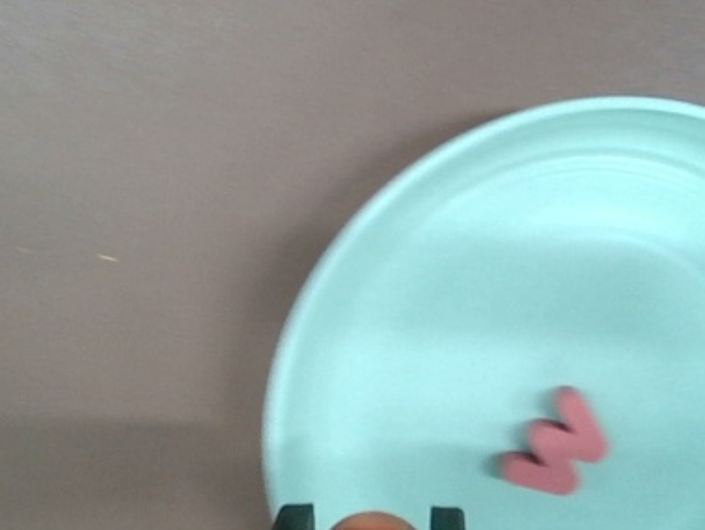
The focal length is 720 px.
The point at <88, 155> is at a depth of 21.8 cm.
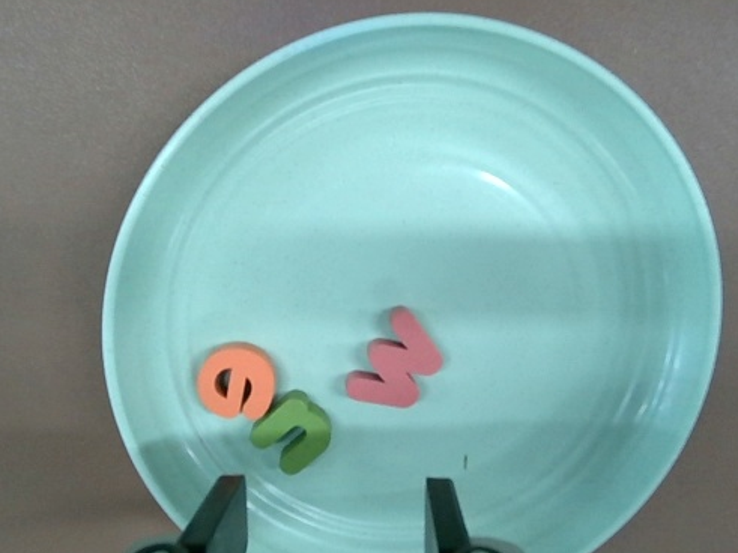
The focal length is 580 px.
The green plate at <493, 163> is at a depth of 19.5 cm.
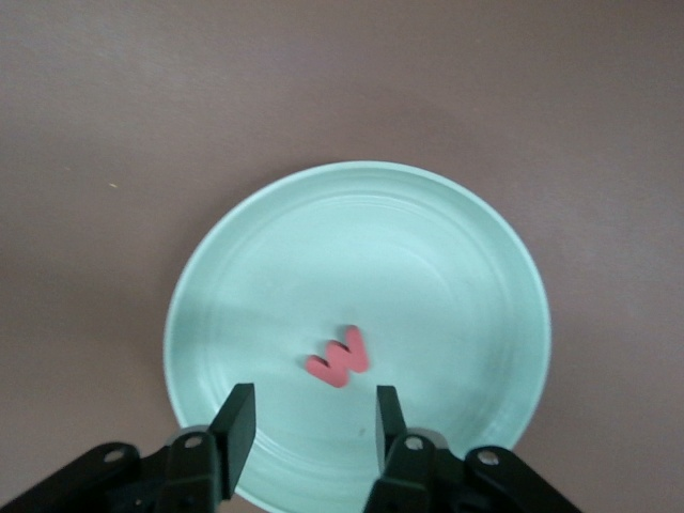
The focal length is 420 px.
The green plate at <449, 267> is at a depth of 22.7 cm.
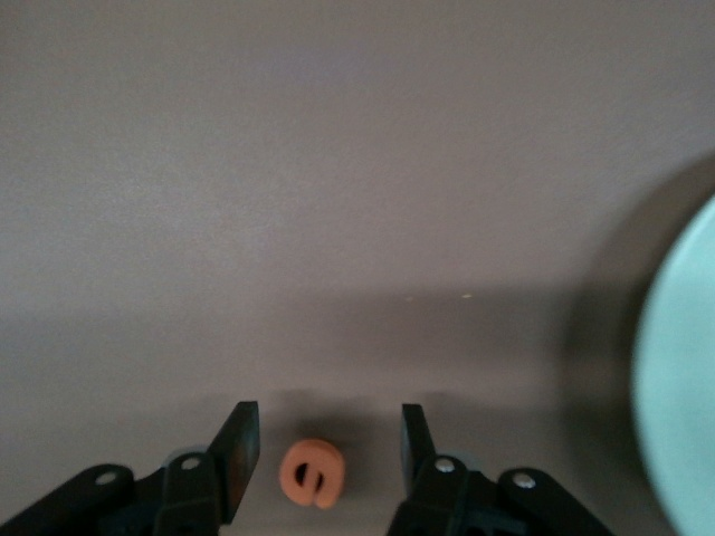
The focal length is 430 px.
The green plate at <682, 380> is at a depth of 16.9 cm.
